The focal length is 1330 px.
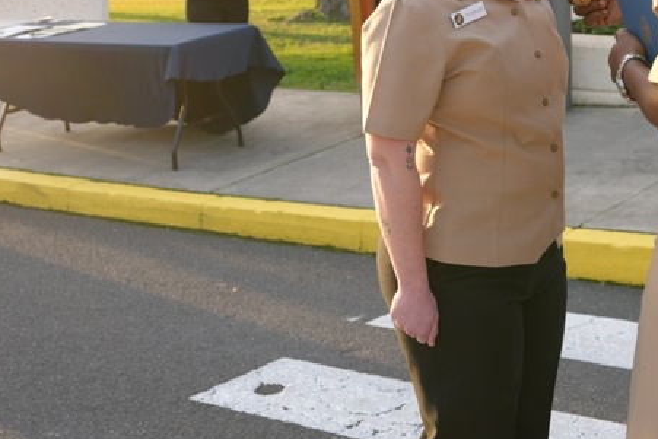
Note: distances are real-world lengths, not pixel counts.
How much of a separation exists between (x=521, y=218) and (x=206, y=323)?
133 inches

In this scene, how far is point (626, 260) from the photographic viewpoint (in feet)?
22.3

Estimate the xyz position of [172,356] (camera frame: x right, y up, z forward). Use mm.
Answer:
(-697, -609, 5956)

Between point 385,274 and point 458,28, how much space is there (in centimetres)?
68

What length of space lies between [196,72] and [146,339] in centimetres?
330

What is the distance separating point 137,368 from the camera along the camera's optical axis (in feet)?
19.1

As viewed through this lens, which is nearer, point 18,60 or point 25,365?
point 25,365

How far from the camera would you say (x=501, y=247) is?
10.5 ft

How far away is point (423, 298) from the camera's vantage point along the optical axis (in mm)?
3199

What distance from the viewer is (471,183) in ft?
10.5

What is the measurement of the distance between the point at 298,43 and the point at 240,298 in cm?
857

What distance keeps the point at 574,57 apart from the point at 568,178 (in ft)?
8.47

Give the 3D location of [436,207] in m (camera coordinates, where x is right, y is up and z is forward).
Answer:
(0.26, 0.03, 3.22)

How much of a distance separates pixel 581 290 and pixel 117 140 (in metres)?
4.74

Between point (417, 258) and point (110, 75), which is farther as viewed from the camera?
point (110, 75)

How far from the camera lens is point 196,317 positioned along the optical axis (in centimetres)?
649

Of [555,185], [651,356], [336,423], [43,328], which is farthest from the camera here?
[43,328]

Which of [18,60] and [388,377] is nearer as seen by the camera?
[388,377]

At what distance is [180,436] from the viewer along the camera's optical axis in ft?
16.7

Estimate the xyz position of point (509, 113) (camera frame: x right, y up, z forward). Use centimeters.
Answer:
(43, 25, 316)

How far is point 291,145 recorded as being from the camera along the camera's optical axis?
9789 mm

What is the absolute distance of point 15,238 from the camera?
8.18 meters

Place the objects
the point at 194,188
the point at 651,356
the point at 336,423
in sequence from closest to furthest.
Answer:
the point at 651,356
the point at 336,423
the point at 194,188
